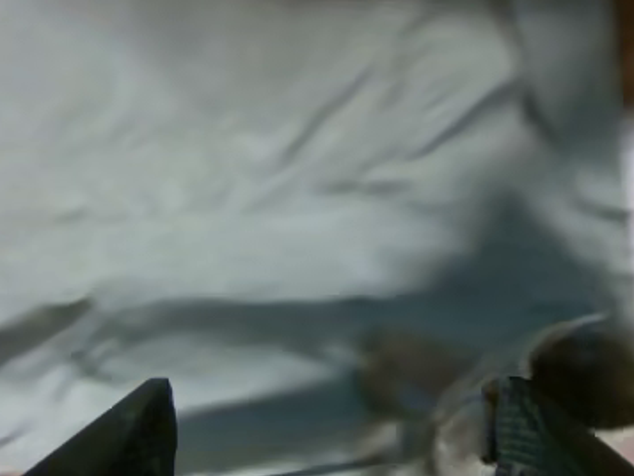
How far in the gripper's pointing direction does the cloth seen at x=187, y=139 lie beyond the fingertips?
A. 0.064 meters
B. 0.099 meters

A.

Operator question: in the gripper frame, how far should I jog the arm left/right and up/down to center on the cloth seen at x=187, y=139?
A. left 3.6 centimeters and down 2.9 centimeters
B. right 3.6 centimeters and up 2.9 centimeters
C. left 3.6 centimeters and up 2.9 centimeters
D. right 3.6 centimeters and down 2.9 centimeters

C.

